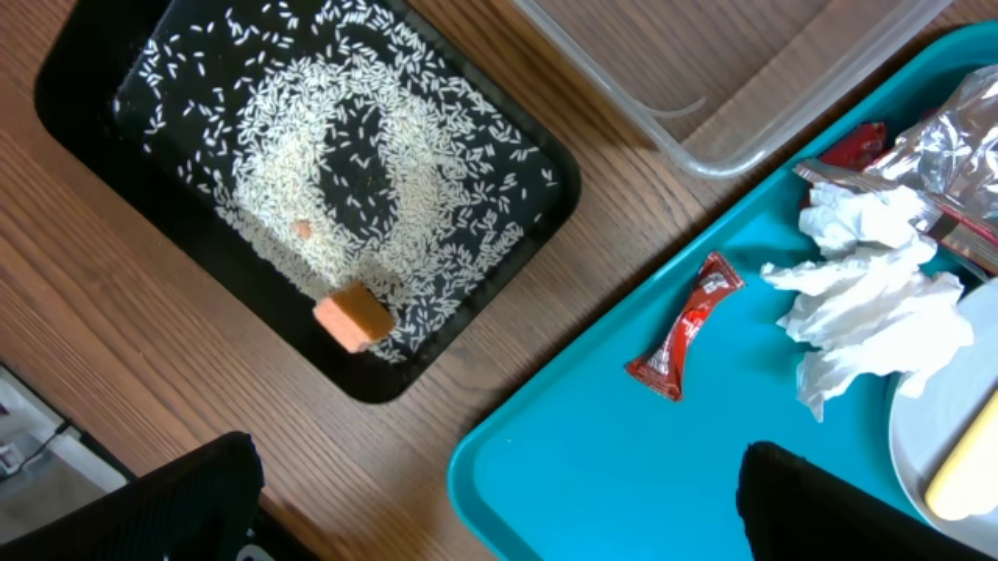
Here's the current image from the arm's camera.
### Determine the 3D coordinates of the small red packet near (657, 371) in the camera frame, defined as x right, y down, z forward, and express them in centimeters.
9.0, 5.2, 29.1

